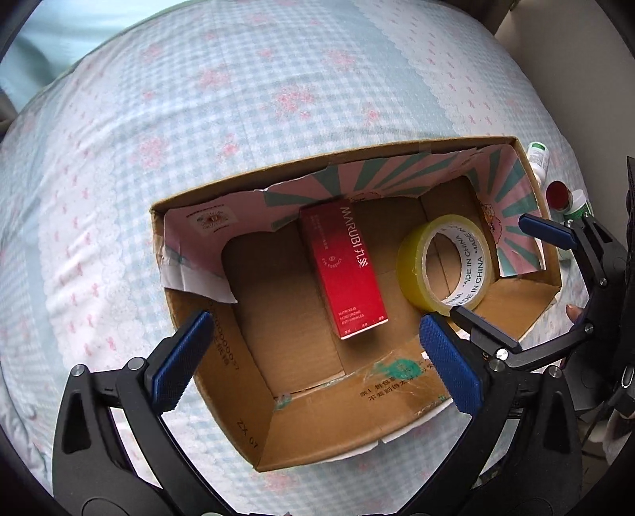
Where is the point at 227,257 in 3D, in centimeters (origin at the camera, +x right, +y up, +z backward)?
(-7.8, -1.2, -20.1)

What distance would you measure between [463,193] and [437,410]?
0.771ft

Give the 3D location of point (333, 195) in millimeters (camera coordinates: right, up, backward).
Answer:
(12, 36, -186)

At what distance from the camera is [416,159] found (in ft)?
0.525

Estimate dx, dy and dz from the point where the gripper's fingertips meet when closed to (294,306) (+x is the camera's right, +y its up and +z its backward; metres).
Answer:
(-0.020, -0.020, -0.076)

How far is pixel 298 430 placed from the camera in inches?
5.21

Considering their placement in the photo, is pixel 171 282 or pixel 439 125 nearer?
pixel 171 282

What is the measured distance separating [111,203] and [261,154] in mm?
181

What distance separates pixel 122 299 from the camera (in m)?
0.185

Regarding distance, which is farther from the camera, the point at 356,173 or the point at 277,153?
the point at 277,153

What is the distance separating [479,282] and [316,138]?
0.221 metres

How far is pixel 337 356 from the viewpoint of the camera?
207mm

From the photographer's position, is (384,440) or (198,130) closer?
(384,440)

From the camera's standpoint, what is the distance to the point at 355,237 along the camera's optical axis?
18.8 centimetres

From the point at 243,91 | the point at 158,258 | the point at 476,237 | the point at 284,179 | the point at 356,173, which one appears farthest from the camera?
the point at 243,91

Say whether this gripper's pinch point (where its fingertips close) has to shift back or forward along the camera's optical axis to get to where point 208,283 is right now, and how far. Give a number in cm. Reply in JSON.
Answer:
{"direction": "forward", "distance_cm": 2.3}

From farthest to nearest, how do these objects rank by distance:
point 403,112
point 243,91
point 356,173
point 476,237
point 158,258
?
point 403,112
point 243,91
point 476,237
point 356,173
point 158,258

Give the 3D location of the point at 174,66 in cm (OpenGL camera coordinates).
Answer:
(-19.9, 24.5, -22.8)

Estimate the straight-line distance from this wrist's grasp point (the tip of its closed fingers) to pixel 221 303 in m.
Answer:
0.083

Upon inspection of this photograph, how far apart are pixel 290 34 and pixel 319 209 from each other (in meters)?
0.288

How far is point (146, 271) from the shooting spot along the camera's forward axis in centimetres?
19.4

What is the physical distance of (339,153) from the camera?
132mm

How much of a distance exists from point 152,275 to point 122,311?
0.058m

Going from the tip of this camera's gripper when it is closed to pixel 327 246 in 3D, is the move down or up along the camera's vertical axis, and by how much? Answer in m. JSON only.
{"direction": "up", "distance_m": 0.032}

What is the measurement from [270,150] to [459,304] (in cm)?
23.8

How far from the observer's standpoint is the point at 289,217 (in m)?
0.193

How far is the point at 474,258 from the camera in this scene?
21.8 centimetres
